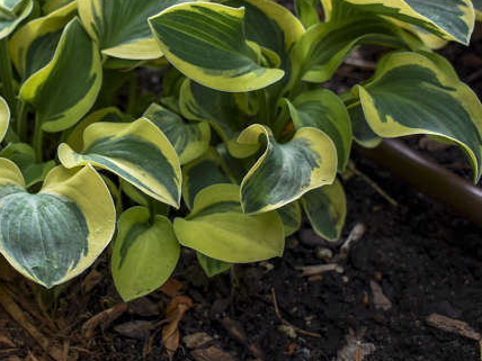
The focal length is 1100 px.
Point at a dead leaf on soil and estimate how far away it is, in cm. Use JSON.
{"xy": [173, 322], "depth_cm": 57.5}
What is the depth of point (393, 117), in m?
0.547
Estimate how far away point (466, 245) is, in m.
0.611
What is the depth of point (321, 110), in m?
0.571
